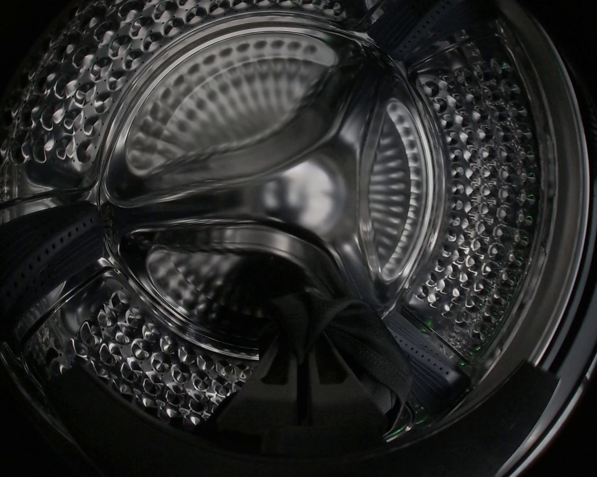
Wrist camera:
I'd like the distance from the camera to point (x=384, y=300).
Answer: About 24.5 centimeters.
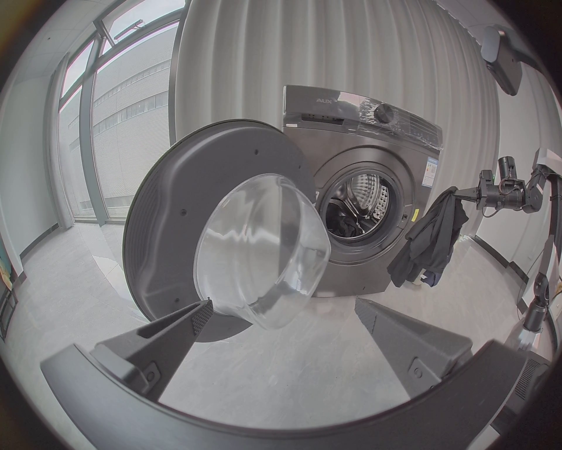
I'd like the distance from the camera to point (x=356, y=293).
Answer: About 69.2 centimeters.
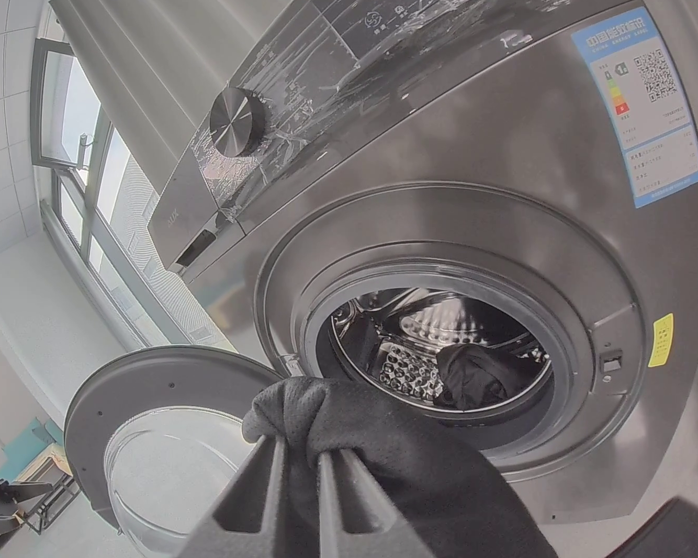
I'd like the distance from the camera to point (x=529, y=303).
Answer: About 20.2 centimeters.
